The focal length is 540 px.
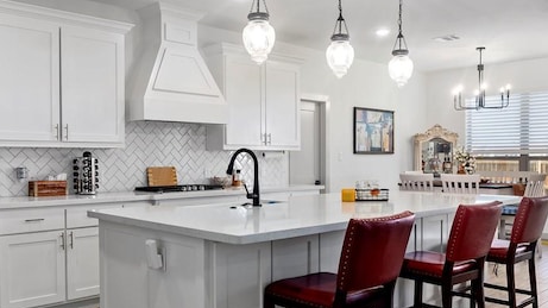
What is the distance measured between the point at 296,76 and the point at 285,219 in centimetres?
389

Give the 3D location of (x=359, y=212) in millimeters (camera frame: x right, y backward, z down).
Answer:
(476, -2993, 324)

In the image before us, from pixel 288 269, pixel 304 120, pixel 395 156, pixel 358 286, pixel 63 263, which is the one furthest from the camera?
pixel 395 156

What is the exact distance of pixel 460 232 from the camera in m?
2.85

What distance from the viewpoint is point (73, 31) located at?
14.5 ft

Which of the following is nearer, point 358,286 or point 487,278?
point 358,286

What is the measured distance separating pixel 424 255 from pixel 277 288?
121 cm

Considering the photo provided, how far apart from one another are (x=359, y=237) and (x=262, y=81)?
3904mm

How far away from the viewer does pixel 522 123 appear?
7.95 m

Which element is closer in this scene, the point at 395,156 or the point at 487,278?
the point at 487,278

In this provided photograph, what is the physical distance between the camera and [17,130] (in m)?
4.12

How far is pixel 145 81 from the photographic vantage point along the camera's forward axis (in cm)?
484

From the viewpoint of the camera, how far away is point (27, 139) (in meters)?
4.18

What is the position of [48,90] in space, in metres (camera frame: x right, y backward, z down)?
(-1.80, -4.28, -0.50)

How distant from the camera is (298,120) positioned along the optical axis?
632 cm

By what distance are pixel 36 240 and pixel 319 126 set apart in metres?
4.09

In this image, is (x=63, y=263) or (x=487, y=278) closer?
(x=63, y=263)

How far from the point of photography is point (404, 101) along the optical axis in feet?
28.0

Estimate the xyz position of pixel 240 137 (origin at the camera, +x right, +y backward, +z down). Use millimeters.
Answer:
(-352, -5693, -175)

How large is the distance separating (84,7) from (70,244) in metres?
2.14

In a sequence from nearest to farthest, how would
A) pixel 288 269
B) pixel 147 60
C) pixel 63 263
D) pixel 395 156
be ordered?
pixel 288 269 < pixel 63 263 < pixel 147 60 < pixel 395 156

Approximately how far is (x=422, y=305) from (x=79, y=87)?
316cm

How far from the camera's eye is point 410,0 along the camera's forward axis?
15.9 feet
